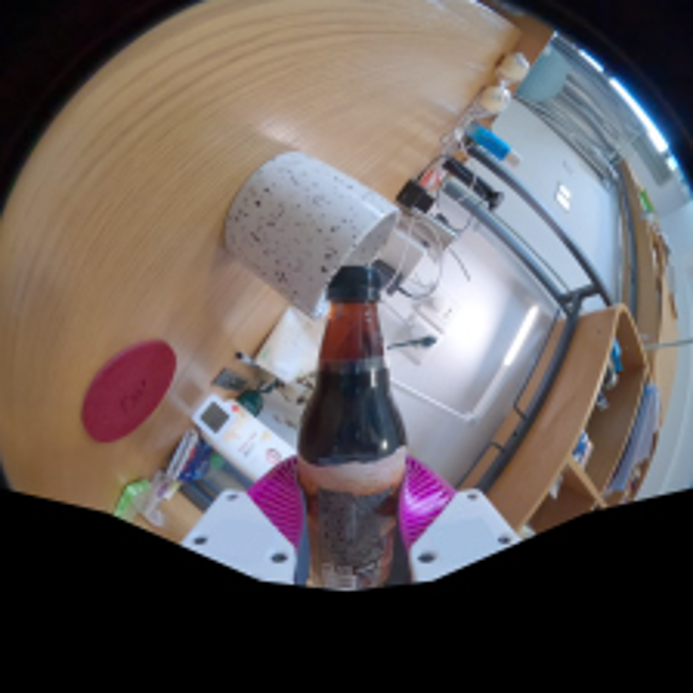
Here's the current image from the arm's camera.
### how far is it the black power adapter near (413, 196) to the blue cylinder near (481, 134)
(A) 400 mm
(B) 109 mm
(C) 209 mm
(C)

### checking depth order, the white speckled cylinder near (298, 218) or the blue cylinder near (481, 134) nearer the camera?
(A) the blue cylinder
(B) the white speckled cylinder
(B)

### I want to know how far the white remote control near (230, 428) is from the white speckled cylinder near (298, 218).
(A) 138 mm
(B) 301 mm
(B)

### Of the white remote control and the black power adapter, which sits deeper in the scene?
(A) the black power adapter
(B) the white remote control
(A)

